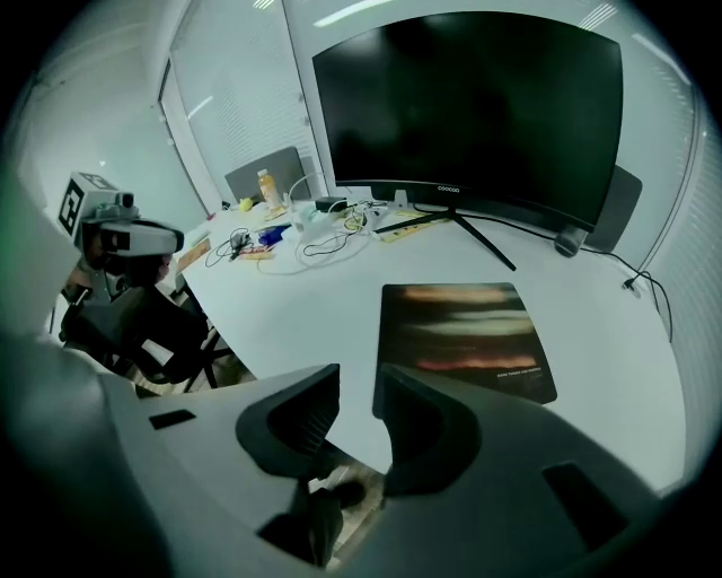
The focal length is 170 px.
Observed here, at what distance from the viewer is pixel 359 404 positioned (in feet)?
0.57

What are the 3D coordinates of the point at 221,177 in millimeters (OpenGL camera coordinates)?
(-1048, 816, -933)

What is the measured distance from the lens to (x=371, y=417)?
0.16m

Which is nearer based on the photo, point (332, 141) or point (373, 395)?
point (373, 395)

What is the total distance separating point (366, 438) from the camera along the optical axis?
147mm

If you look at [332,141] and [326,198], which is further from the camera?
[326,198]

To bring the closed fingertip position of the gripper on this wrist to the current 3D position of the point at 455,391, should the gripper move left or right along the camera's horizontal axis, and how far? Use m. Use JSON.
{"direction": "right", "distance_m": 0.052}

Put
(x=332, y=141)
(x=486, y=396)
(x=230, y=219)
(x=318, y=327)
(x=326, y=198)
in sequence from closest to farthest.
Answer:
(x=486, y=396) → (x=318, y=327) → (x=332, y=141) → (x=326, y=198) → (x=230, y=219)

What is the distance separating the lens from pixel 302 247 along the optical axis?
0.43m

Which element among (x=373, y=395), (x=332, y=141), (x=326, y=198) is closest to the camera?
(x=373, y=395)

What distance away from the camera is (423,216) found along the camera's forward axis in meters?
0.44

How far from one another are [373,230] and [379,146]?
0.20 m

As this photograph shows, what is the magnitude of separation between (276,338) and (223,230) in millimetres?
831

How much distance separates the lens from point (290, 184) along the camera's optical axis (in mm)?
673

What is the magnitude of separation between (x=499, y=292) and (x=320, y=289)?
0.31 metres

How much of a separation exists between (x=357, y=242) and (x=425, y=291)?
0.695ft

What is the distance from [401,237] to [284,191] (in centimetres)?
66.2

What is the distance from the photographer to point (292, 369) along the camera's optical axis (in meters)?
0.21

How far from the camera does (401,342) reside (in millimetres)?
218

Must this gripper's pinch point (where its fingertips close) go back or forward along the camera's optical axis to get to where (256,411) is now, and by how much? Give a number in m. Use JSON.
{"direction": "back", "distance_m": 0.058}

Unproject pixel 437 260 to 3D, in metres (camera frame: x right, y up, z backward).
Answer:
(0.149, 0.052, -0.319)

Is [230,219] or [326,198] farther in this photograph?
[230,219]

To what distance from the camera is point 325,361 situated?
21.7 centimetres

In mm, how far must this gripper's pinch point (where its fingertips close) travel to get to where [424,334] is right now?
147

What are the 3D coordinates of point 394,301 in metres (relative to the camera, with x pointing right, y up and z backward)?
(0.052, -0.024, -0.267)

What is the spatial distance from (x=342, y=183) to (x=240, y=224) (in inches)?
24.06

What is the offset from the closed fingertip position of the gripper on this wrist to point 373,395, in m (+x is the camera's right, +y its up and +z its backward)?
(0.021, -0.074, -0.073)
